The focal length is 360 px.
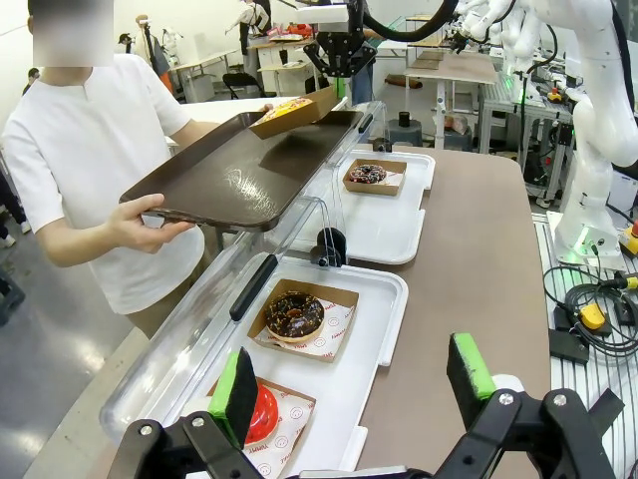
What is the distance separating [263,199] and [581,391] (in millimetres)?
686

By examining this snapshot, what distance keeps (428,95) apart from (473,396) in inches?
158.71

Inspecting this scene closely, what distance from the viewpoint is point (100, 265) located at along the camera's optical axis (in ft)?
2.116

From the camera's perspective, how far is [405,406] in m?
0.449

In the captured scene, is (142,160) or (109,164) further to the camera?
(142,160)

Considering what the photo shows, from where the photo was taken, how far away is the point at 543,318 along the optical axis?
0.523m

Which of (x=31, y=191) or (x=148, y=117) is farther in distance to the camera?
(x=148, y=117)

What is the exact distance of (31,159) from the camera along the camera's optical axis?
445 mm

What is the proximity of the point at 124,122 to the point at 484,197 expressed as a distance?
0.811m

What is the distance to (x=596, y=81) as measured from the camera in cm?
53.2

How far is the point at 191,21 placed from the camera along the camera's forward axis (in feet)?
11.410

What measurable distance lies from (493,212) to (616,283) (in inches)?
15.02

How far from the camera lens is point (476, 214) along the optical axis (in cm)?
76.7

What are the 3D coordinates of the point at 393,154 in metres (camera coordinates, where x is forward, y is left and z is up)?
(0.968, -0.208, 0.251)

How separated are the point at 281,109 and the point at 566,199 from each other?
2001 millimetres

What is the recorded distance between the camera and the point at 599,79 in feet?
1.711

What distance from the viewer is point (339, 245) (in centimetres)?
64.0

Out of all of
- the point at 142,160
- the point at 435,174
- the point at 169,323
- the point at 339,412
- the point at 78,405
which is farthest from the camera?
the point at 78,405

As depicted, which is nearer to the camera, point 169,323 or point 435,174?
point 169,323

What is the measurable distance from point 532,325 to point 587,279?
0.403 m

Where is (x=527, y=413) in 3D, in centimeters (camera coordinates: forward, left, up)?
(8.6, -6.1, -4.9)

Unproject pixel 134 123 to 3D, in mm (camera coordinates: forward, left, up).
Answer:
(606, 353, 233)

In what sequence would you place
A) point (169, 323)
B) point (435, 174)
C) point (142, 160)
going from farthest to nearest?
point (435, 174) > point (142, 160) > point (169, 323)
